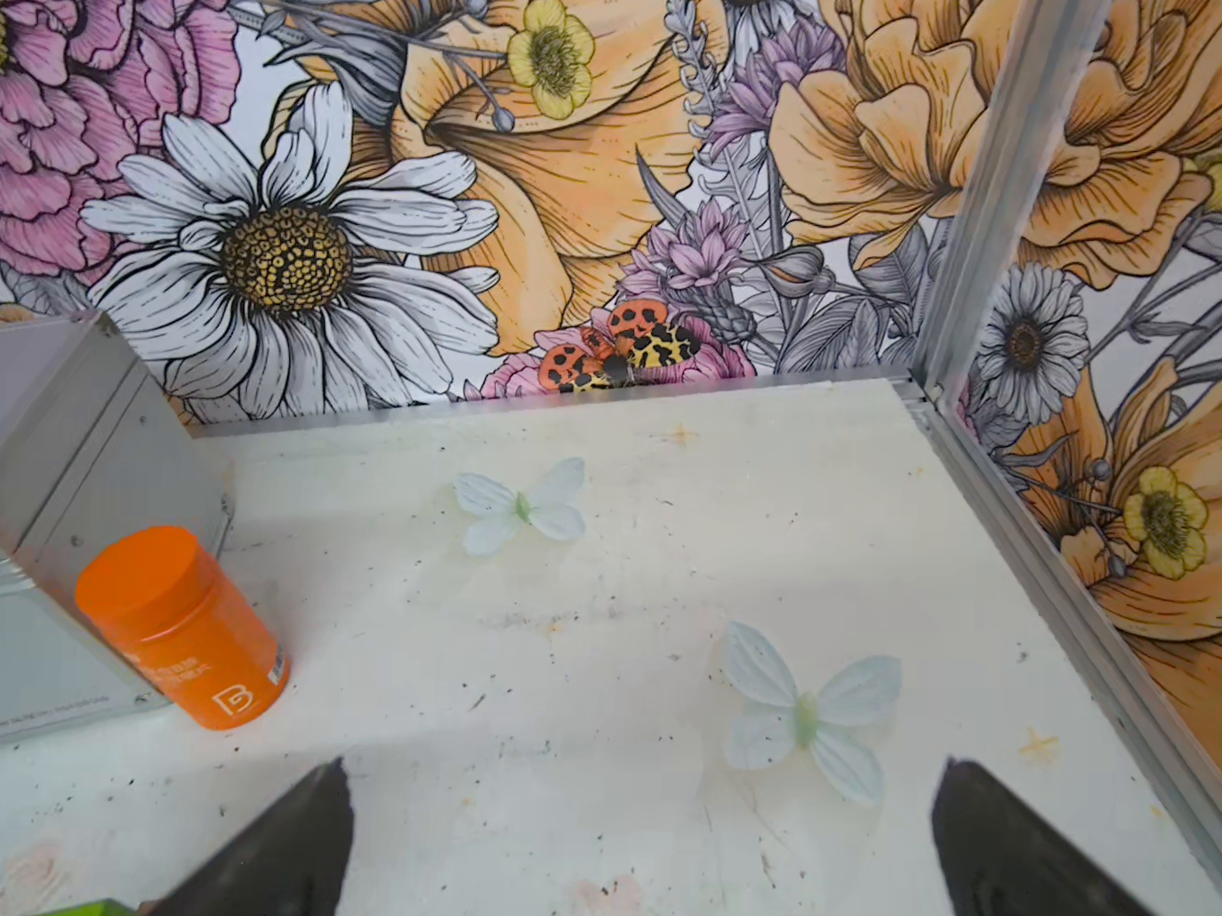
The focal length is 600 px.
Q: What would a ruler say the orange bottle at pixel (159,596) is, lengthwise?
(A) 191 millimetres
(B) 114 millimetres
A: B
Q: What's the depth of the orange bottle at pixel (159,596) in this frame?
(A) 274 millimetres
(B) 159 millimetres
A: A
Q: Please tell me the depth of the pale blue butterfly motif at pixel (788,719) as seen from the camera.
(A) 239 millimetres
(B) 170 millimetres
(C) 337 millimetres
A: C
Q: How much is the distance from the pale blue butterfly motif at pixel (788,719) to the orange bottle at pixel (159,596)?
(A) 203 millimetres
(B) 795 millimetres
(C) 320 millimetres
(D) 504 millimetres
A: C
